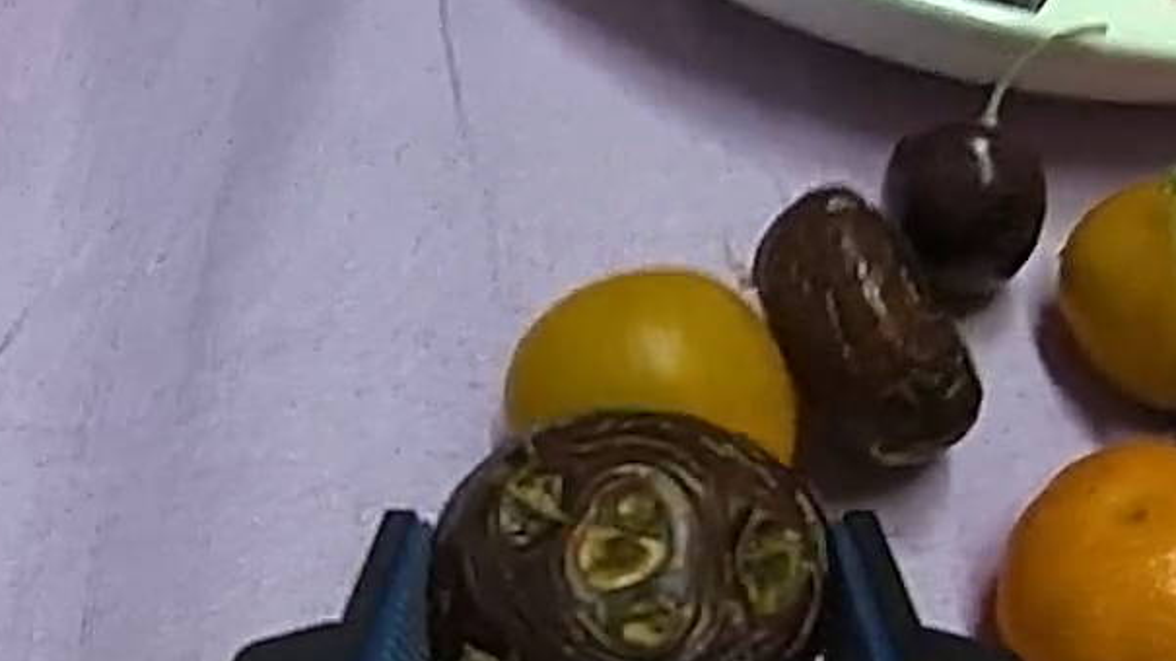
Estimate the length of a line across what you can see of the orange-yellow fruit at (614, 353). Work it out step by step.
Actual size ≈ 3.4 cm
Edge pixels: (517, 343), (788, 371)
Size in the image = √((788 − 517)² + (371 − 343)²) = 272 px
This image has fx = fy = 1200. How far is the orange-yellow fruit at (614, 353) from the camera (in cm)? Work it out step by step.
Depth = focal length × actual size ÷ size in the image = 1200 × 3.4 ÷ 272 = 15.0 cm
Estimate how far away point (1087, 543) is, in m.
0.134
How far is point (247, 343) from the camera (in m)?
0.176
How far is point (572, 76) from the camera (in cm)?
22.5
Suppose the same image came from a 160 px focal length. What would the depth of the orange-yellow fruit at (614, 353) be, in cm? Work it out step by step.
Depth = focal length × actual size ÷ size in the image = 160 × 3.4 ÷ 272 = 2.0 cm
